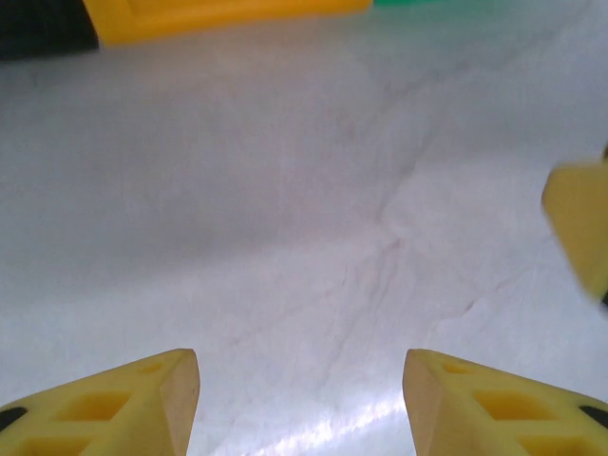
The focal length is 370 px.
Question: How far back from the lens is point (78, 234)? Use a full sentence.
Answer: The distance between the camera and point (78, 234) comes out to 17.0 centimetres.

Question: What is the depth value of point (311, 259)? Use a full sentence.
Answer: Measured from the camera, point (311, 259) is 18.9 centimetres away.

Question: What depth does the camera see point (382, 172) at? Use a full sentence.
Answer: Point (382, 172) sits 19.9 centimetres from the camera.

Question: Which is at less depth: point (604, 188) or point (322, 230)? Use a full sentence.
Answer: Point (604, 188) and point (322, 230) differ in depth, and the closer of them is point (604, 188).

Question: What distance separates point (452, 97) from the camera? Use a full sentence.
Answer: From the lens, point (452, 97) is about 20.9 centimetres away.

